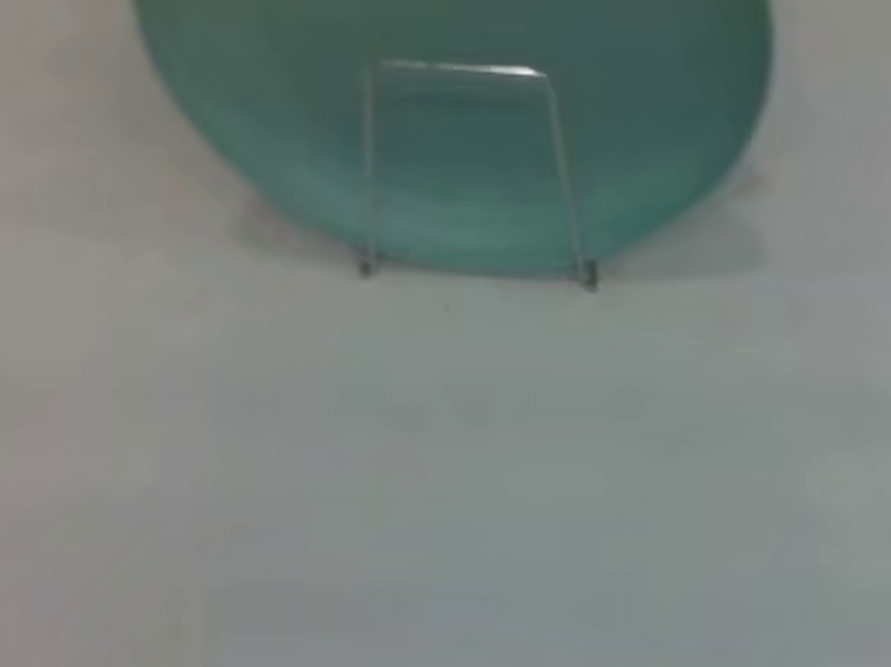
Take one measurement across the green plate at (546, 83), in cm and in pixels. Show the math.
Real span ≈ 20.7 cm
Endpoints: (166, 83), (768, 83)
Span in pixels = 768 - 166 = 602 px
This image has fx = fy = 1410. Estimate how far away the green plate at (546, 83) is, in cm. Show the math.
Depth = focal length * real span / span in pixels = 1410 * 20.7 / 602 = 48.5 cm
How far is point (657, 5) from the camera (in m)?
0.492
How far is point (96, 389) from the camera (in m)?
0.503
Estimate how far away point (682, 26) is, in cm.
49.4
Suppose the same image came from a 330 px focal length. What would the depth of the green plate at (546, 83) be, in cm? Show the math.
Depth = focal length * real span / span in pixels = 330 * 20.7 / 602 = 11.3 cm
